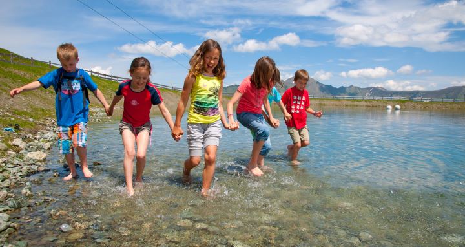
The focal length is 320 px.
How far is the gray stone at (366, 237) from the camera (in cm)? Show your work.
Edge pixels: (358, 236), (372, 236)
True size ~ 16.5 cm
Size in pixels = 372 - 358 = 14 px
Depth = focal length * true size / size in pixels = 320 * 16.5 / 14 = 377.1 cm
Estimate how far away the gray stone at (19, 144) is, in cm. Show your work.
Edge pixels: (13, 140), (26, 146)
True size ~ 36.5 cm
Size in pixels = sqrt((26 - 13)**2 + (146 - 140)**2) = 14 px
Depth = focal length * true size / size in pixels = 320 * 36.5 / 14 = 834.3 cm
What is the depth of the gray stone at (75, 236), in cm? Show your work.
Edge pixels: (67, 238), (83, 234)
True size ~ 18.1 cm
Size in pixels = sqrt((83 - 67)**2 + (238 - 234)**2) = 16 px
Depth = focal length * true size / size in pixels = 320 * 18.1 / 16 = 362.0 cm
